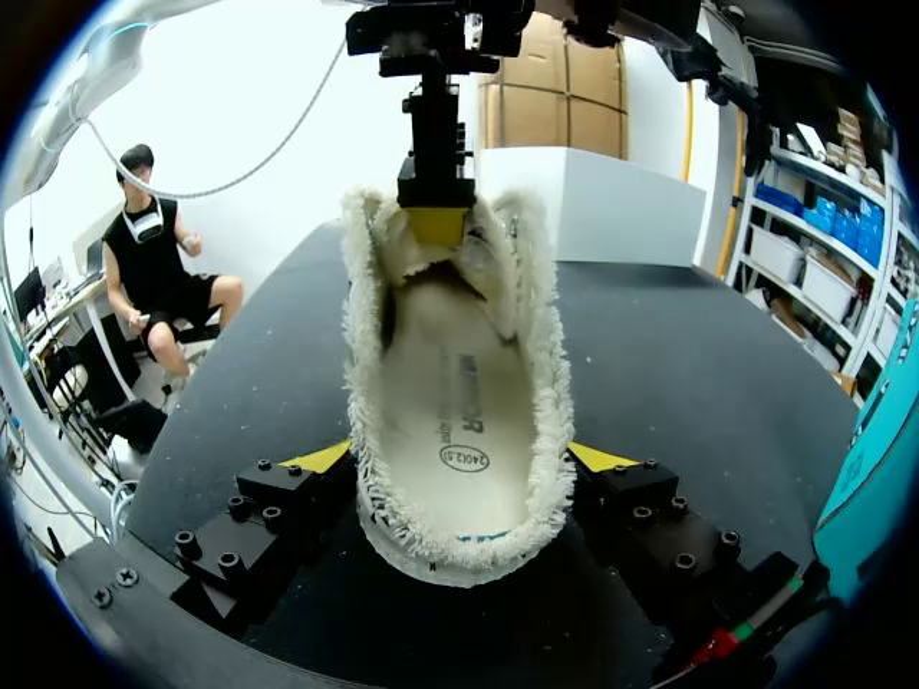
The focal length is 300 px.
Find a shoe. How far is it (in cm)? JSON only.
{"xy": [457, 376], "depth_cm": 13.2}
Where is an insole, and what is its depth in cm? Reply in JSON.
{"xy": [457, 415], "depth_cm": 11.5}
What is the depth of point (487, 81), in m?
1.02
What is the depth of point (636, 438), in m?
0.13
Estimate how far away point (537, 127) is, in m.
1.14
